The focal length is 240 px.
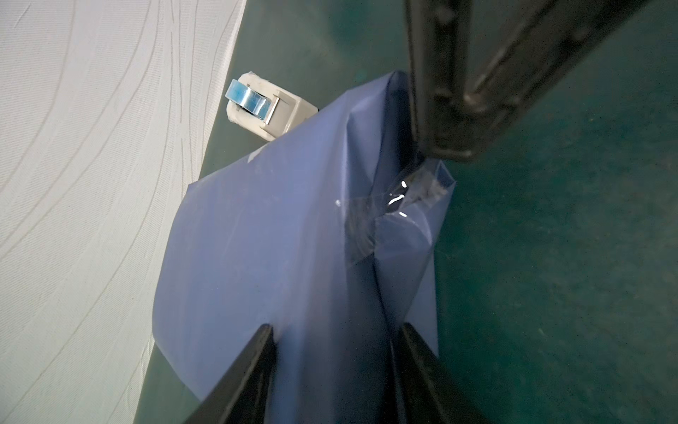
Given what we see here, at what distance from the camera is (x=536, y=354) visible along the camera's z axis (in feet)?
0.324

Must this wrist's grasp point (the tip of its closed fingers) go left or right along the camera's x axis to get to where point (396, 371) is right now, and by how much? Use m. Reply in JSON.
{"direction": "right", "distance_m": 0.022}

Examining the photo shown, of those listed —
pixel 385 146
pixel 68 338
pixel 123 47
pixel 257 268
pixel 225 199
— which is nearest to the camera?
pixel 385 146

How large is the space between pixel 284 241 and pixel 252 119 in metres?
0.197

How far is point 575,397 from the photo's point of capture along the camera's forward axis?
89 mm

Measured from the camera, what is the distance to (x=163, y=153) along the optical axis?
0.415 m

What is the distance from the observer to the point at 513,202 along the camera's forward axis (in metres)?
0.117

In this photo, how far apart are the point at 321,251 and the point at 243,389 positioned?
0.041 metres

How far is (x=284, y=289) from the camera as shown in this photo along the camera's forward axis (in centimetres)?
9.0

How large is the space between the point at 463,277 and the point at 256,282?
0.103 meters

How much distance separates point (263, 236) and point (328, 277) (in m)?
0.049

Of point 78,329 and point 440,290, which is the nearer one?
point 440,290

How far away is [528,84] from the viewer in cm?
5.8

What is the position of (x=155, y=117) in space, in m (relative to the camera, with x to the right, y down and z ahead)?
(-0.308, -0.139, 0.408)

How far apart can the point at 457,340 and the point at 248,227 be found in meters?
0.120

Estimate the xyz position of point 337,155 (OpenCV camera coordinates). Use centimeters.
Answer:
(0.1, -1.6, 8.5)

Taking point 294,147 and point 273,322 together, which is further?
point 294,147

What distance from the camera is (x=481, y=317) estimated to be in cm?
11.4

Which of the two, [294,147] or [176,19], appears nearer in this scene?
[294,147]

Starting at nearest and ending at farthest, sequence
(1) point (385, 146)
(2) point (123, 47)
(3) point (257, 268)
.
(1) point (385, 146) < (3) point (257, 268) < (2) point (123, 47)

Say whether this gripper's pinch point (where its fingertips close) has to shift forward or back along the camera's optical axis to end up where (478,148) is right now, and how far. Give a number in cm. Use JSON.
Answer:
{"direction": "back", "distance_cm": 2.5}

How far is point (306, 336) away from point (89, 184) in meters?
0.446

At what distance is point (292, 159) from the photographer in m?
0.114

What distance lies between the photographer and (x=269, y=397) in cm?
8.2

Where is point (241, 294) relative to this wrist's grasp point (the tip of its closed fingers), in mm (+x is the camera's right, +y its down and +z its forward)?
(-44, -11, 19)

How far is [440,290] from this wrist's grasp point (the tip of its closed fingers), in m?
0.068

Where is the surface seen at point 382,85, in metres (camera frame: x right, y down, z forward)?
(0.017, -0.039, 0.083)
